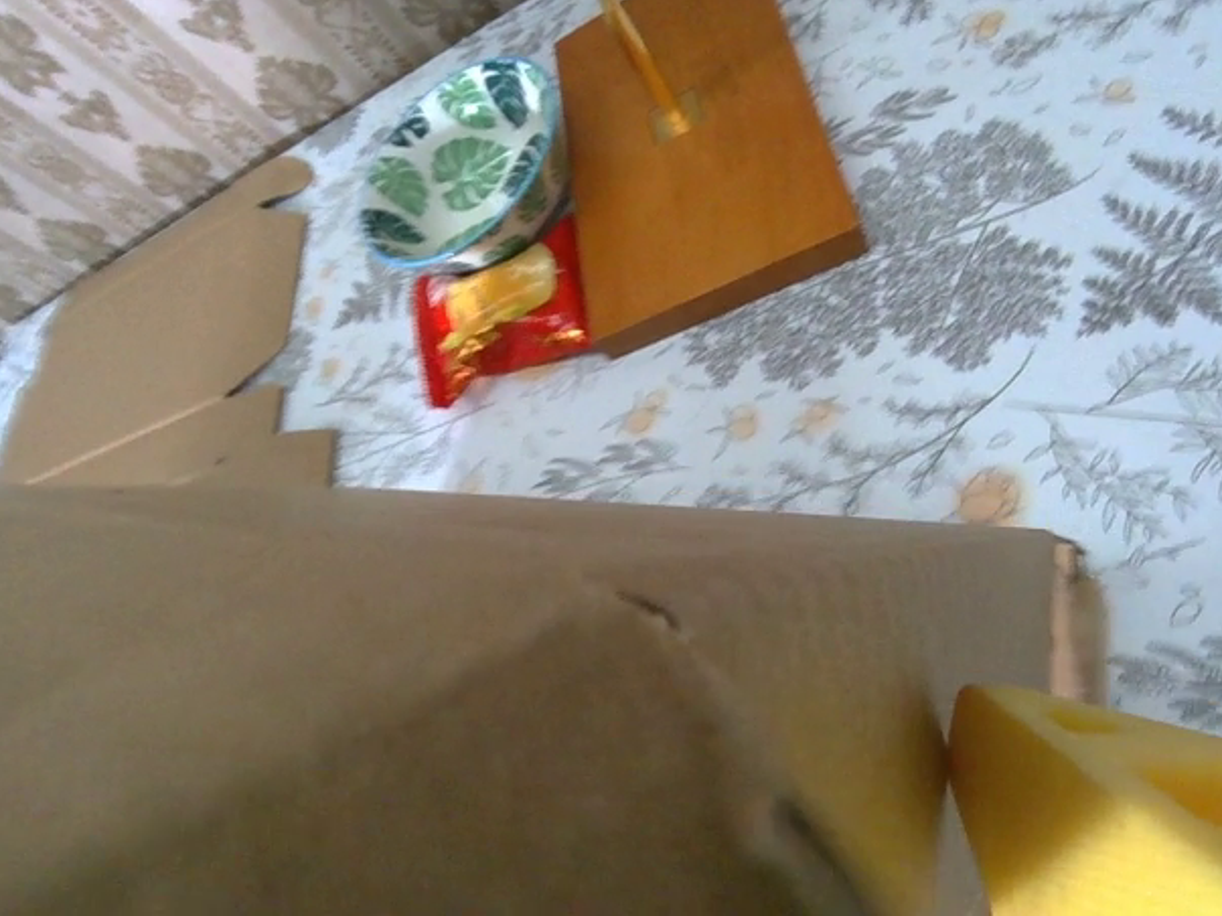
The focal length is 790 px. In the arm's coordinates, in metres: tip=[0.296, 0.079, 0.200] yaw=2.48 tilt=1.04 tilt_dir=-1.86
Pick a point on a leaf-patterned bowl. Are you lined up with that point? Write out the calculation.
Leaf-patterned bowl: at (467, 181)
Where the gripper would land if lowered straight down: (933, 800)
Offset right in the picture ≈ -0.177 m
Offset up in the picture ≈ 0.322 m
Picture right, in the arm's axes = (cos(yaw), sin(yaw)) = (cos(2.48), sin(2.48)) = (-0.789, 0.614)
Picture up, in the arm's axes = (-sin(yaw), cos(yaw)) = (-0.614, -0.789)
Move = offset right × picture right + offset up × picture up = -0.177 × (-0.789, 0.614) + 0.322 × (-0.614, -0.789) = (-0.058, -0.363) m
Target = tip + move = (0.296, 0.079) + (-0.058, -0.363) = (0.238, -0.284) m
Length of the move = √((-0.058)² + (-0.363)²) = 0.368 m
Lined up (within 0.02 m)? 0.368 ≥ 0.02, so no
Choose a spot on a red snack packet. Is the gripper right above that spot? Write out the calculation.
Red snack packet: at (473, 329)
Where the gripper would land if lowered straight down: (933, 800)
Offset right in the picture ≈ -0.162 m
Offset up in the picture ≈ 0.213 m
Picture right, in the arm's axes = (cos(yaw), sin(yaw)) = (cos(2.48), sin(2.48)) = (-0.789, 0.614)
Picture up, in the arm's axes = (-sin(yaw), cos(yaw)) = (-0.614, -0.789)
Move = offset right × picture right + offset up × picture up = -0.162 × (-0.789, 0.614) + 0.213 × (-0.614, -0.789) = (-0.003, -0.268) m
Target = tip + move = (0.296, 0.079) + (-0.003, -0.268) = (0.293, -0.189) m
Length of the move = √((-0.003)² + (-0.268)²) = 0.268 m
Lined up (within 0.02 m)? 0.268 ≥ 0.02, so no
